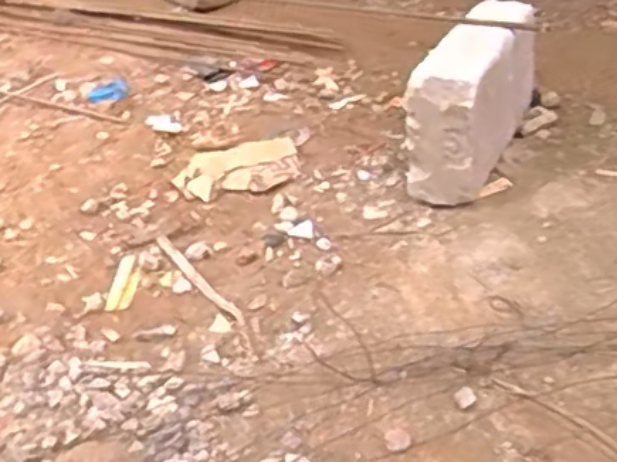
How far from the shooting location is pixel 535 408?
80.8cm

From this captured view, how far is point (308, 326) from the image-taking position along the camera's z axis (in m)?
0.964

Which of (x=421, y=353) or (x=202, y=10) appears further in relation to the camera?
(x=202, y=10)

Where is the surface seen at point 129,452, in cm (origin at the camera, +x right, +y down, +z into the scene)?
(-18.1, 22.5, 82.1)

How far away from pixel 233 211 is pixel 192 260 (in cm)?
12.7

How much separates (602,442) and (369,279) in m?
0.355

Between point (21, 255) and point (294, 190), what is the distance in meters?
0.404

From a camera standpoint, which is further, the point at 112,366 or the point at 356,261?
the point at 356,261

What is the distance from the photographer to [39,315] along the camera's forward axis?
1030 millimetres

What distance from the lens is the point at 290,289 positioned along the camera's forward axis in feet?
3.381

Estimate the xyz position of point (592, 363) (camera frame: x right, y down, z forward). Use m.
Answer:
(0.299, 0.140, 0.853)

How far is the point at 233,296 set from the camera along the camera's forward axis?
104.4 cm

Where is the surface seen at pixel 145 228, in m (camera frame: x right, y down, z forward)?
(-0.239, -0.003, 1.187)

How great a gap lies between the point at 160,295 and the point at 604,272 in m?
0.556

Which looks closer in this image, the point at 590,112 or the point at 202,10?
the point at 590,112

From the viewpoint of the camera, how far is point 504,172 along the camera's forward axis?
1.203 meters

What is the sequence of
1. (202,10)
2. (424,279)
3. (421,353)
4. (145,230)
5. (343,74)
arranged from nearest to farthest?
(421,353), (424,279), (145,230), (343,74), (202,10)

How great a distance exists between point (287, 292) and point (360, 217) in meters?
0.186

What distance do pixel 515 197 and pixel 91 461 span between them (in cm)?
65.6

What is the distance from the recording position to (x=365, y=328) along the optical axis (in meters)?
0.943

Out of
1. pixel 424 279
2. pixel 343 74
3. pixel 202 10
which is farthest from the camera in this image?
pixel 202 10

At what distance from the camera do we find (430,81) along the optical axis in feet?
3.507

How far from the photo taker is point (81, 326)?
100.5 cm
